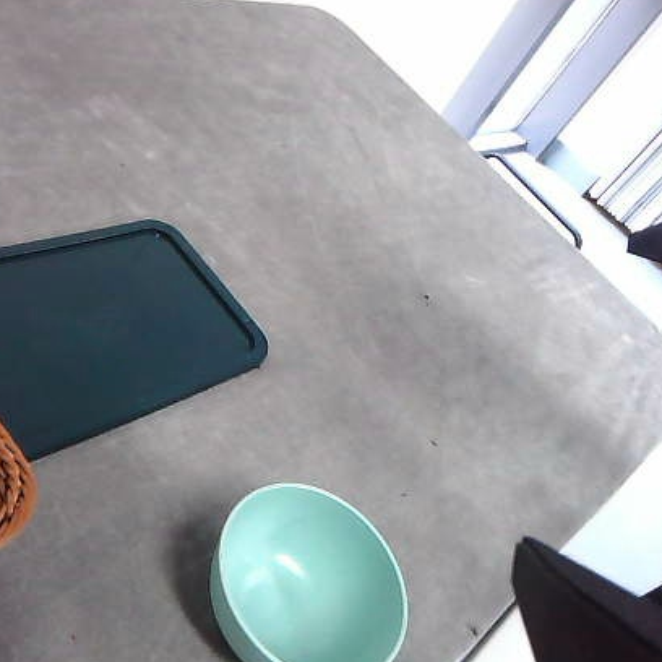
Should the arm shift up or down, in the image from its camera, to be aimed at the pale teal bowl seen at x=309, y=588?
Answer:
down
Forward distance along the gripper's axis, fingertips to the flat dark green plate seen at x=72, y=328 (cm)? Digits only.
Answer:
39.8
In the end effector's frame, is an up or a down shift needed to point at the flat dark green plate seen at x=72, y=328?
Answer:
down
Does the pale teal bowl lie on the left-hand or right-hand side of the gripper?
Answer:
right
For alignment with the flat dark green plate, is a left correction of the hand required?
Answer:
yep
